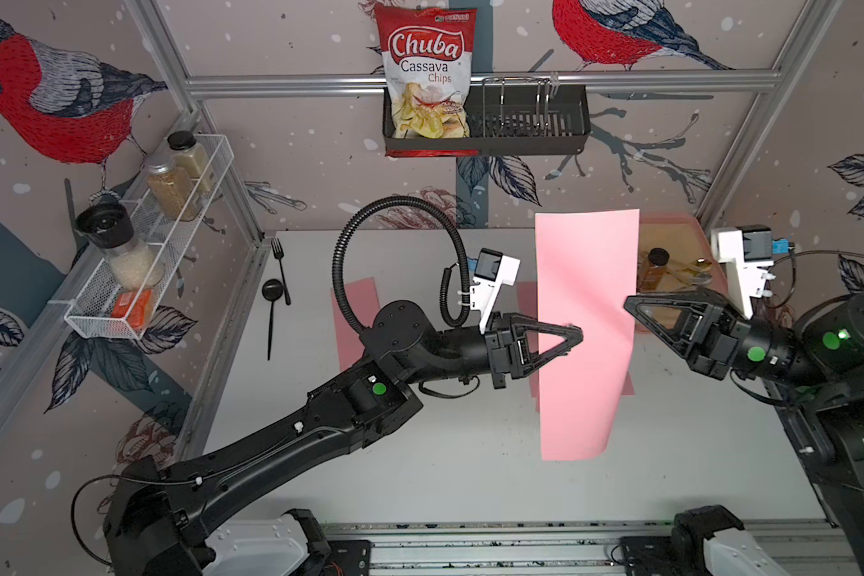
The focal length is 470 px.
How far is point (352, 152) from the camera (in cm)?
111.8
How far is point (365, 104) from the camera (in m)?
1.024
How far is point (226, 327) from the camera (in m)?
1.113
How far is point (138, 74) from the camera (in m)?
0.841
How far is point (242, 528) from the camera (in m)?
0.544
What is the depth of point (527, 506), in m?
0.814
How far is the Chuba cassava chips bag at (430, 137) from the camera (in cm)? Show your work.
Physical size ≈ 14.4 cm
Edge pixels: (393, 137), (468, 137)
Size in the image = 468 − 393 = 75 px
Distance from the camera = focal length × physical size / size in the image = 470 × 14.4 / 75 = 90.2 cm
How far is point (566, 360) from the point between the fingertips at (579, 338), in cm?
3.0
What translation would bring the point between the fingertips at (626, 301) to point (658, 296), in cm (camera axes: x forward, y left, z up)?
-1.4, -2.8, 0.6
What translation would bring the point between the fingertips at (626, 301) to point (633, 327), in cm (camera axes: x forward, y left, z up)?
1.0, -1.1, -2.9
